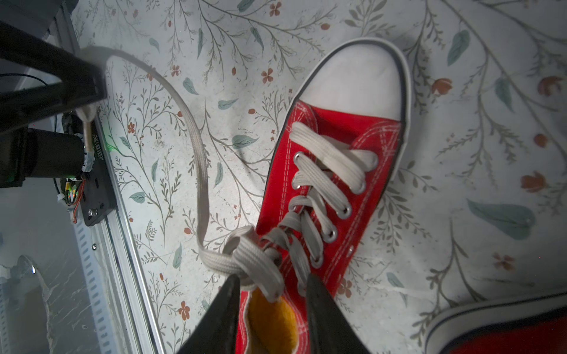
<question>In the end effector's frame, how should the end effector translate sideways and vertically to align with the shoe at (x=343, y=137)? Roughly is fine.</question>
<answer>4cm right; 5cm up</answer>
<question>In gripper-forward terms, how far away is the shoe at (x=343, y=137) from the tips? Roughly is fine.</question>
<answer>Around 6cm</answer>
